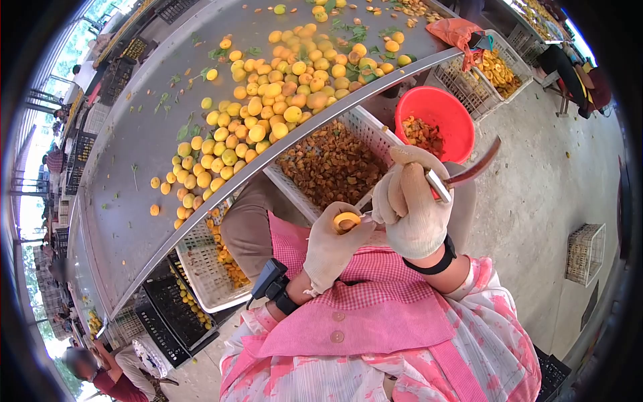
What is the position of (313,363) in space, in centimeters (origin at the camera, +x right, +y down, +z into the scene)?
(-0.7, 17.0, 18.9)

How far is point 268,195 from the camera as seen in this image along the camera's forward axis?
0.722m

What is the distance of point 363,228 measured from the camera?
278 mm

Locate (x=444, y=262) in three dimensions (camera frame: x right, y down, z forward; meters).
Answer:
(0.154, 0.061, 0.217)

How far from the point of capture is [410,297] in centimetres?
25.3

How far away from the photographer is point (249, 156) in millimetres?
455

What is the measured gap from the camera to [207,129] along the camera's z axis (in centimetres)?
50.8

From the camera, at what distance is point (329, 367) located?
0.181 meters

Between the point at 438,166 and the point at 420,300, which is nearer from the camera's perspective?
the point at 438,166

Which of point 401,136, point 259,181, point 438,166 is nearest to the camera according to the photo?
point 438,166

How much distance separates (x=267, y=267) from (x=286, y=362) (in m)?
0.148

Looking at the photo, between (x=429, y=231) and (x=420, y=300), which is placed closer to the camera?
(x=429, y=231)

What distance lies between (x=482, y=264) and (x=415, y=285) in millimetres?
118

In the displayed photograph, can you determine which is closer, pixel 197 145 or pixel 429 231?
pixel 429 231

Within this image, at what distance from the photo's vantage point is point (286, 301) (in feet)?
0.921

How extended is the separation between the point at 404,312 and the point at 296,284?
15.5 centimetres

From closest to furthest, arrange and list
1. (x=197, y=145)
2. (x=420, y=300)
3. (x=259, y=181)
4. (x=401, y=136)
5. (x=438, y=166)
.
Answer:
(x=438, y=166) < (x=420, y=300) < (x=197, y=145) < (x=401, y=136) < (x=259, y=181)

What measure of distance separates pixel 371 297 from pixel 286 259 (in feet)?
0.920

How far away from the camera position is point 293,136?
41.7 centimetres

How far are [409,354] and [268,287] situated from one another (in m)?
0.221

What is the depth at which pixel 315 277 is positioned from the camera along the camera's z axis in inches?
10.70

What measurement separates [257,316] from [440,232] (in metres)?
0.288

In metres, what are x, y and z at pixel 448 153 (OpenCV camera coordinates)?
(0.533, -0.252, 0.714)
